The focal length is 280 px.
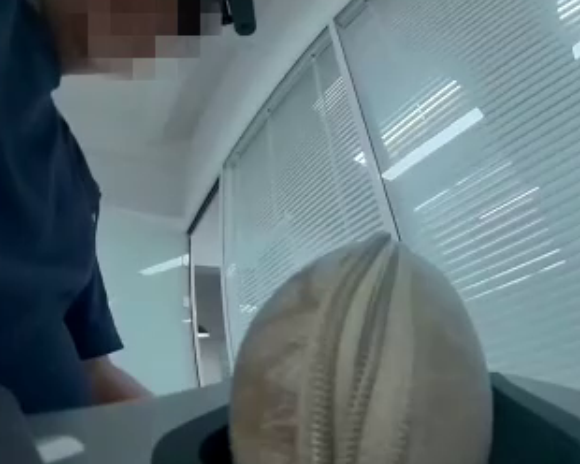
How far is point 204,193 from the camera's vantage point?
2.20 metres

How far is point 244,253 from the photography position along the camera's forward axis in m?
1.49

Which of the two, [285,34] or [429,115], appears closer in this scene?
[429,115]

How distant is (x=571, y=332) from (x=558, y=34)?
61.3 cm

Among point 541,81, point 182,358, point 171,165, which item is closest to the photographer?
point 541,81

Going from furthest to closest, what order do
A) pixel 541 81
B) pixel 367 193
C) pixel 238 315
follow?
1. pixel 238 315
2. pixel 367 193
3. pixel 541 81

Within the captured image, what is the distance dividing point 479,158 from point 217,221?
83.43 inches

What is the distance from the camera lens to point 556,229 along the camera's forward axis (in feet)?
1.11

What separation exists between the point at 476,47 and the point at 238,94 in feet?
5.52

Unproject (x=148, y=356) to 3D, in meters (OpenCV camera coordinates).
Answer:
(-1.131, 0.919, 2.144)

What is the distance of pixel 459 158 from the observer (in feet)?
1.74

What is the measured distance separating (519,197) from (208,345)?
2482 millimetres

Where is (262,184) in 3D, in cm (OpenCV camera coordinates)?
(-13.4, -22.7, 140.6)

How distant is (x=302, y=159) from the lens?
1118 mm

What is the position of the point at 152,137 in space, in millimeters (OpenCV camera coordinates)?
(-1492, -972, 3037)

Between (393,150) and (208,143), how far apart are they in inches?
77.88

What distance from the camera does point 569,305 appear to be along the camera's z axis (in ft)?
0.99

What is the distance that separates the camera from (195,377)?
220.7cm

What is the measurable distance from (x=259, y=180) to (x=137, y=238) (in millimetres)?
1581

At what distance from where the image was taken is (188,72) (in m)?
2.40

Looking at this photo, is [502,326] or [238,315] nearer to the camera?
[502,326]

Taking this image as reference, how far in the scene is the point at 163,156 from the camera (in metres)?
3.03

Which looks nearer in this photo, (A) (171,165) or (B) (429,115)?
(B) (429,115)
